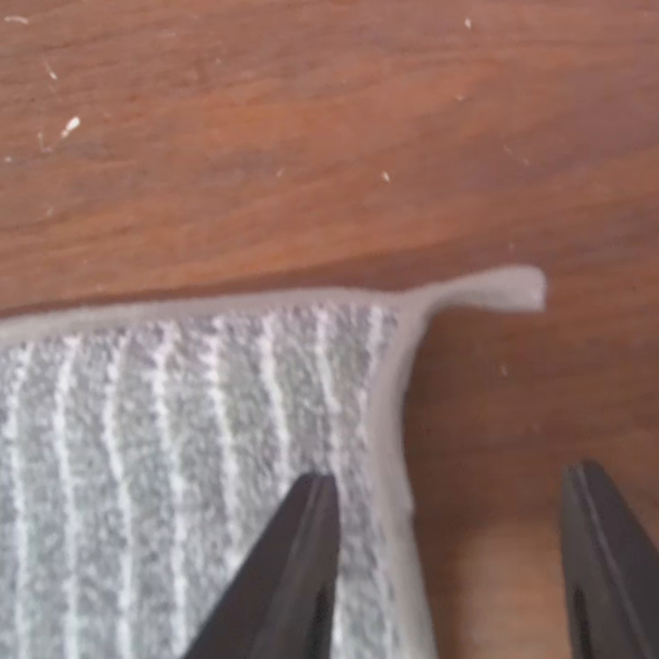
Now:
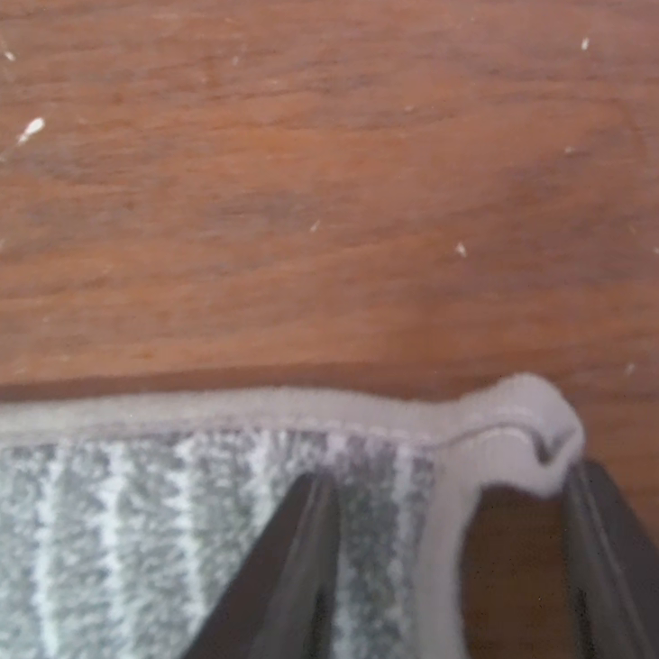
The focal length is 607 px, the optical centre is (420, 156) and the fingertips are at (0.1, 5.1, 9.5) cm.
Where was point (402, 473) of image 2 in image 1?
[374, 327]
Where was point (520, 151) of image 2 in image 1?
[425, 102]
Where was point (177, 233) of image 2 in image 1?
[179, 188]
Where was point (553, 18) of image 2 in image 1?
[445, 7]
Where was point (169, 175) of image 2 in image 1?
[173, 147]
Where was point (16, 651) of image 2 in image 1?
[91, 477]
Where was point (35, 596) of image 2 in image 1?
[103, 435]
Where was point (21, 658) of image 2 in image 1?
[95, 482]
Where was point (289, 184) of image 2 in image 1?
[260, 144]
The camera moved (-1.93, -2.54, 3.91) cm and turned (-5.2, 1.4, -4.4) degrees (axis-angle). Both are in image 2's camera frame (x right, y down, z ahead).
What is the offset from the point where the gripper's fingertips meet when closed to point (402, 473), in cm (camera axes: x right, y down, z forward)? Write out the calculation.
Match in image 1: (374, 327)
Lens distortion: small
With the camera's turn undone = (374, 327) rotated by (5.2, -1.4, 4.4) degrees = (349, 265)
Parallax in y = 265 − 473 = -208 px
Pixels from centre = 265 − 156 = 109 px
Depth = (focal length × move down − pixels from centre × move ahead) ÷ parallax = (607 × (-2.54) − 109 × 3.91) ÷ (-208) = (-1541.78 − 426.19) ÷ (-208) = -1967.97 ÷ (-208) = 9.5 cm
Right of the camera ≈ -0.3 cm
Down from the camera ≈ 4.6 cm
From the fingertips = (right, down, depth) − fingertips = (-0.3, 4.6, 9.5) − (0.1, 5.1, 9.5) = (-0.4, -0.5, 0.0) cm
Is that point where the fingertips would close? yes
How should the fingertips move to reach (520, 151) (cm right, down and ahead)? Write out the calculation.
Match in image 1: (425, 102)
Lens distortion: small
With the camera's turn undone = (425, 102) rotated by (5.2, -1.4, 4.4) degrees = (416, 46)
Parallax in y = 46 − 151 = -105 px
Pixels from centre = 46 − 156 = -110 px
Depth = (focal length × move down − pixels from centre × move ahead) ÷ parallax = (607 × (-2.54) − (-110) × 3.91) ÷ (-105) = (-1541.78 − (-430.1)) ÷ (-105) = -1111.68 ÷ (-105) = 10.6 cm
Right of the camera = (x − centre x) × depth ÷ focal length = (520 − 420) × 10.6 ÷ 607 = 1.7 cm
Down from the camera = (y − centre y) × depth ÷ focal length = (151 − 156) × 10.6 ÷ 607 = -0.1 cm
From the fingertips = (right, down, depth) − fingertips = (1.7, -0.1, 10.6) − (0.1, 5.1, 9.5) = (1.6, -5.2, 1.1) cm
Is that point where the fingertips would close? no
